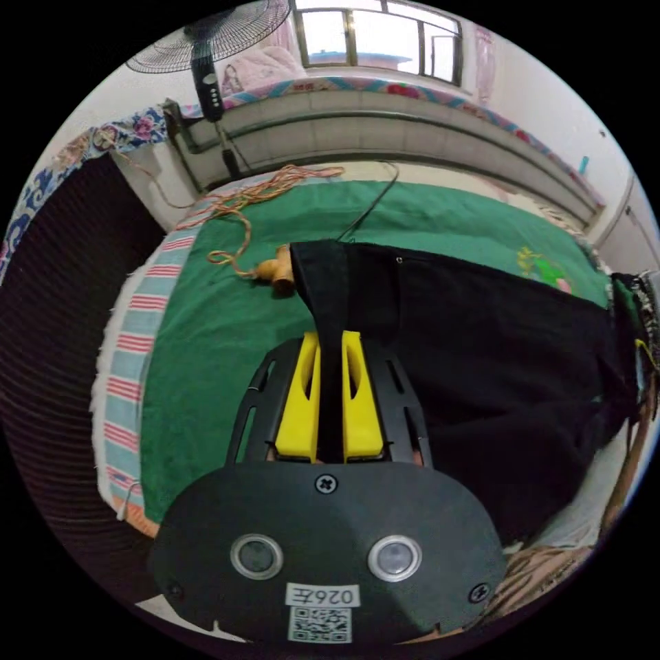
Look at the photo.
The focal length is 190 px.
Estimate the distance that separates the spot at pixel <249, 263> and the spot at pixel <386, 427>. Use inches. Just the number.
16.2

Compare the spot at pixel <386, 427> with the spot at pixel <256, 260>: which one is closer to the camera?
spot at pixel <386, 427>

Depth estimate for the spot at pixel <264, 270>, please. Use inches. Just the number.
12.8

Compare the depth of the spot at pixel <350, 163> and the spot at pixel <269, 229>; which is closer to the camera?
spot at pixel <269, 229>

At what distance from the camera does the spot at pixel <166, 389> appear, in inches? Just the number.
10.8

Determine whether the spot at pixel <249, 263> is located at a distance greater than 30 inches from the camera. Return a boolean.
False

Estimate the distance that separates the spot at pixel <166, 389> and the spot at pixel <269, 229>. Use inches. Just the number.
16.1

